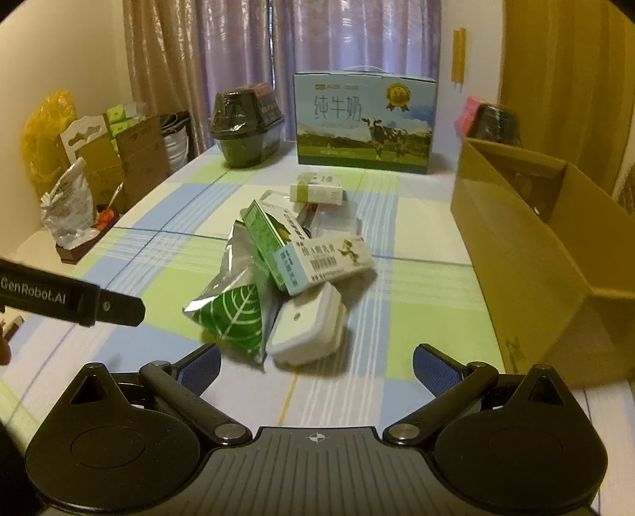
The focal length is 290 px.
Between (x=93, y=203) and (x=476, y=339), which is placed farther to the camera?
(x=93, y=203)

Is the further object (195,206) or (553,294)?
(195,206)

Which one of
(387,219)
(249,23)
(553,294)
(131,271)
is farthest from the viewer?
(249,23)

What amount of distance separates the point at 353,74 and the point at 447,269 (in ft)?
1.293

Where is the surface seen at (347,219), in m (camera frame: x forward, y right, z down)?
(0.428, 0.045, -0.081)

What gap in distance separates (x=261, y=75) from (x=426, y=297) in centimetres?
146.2

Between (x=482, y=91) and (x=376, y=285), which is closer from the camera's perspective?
(x=376, y=285)

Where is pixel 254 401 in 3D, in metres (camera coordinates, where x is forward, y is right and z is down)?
(0.225, -0.051, 0.103)

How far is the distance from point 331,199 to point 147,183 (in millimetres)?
1141

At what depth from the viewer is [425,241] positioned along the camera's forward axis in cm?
39.1

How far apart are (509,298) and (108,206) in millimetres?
1279

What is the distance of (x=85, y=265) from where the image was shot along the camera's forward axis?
1.226 ft

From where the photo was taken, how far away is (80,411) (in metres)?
0.050

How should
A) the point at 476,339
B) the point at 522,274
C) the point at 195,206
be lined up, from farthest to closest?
1. the point at 195,206
2. the point at 476,339
3. the point at 522,274

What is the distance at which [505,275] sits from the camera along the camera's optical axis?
25.0 centimetres

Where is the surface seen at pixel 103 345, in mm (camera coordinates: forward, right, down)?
(261, -235, 77)

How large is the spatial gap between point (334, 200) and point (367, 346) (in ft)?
0.675

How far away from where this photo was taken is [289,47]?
3.801 feet

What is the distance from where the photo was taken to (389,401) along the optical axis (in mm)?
222

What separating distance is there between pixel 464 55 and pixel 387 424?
1.105 m

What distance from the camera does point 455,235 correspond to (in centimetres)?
39.8

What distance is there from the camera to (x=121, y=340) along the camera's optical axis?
26.8 cm

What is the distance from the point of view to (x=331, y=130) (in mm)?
541
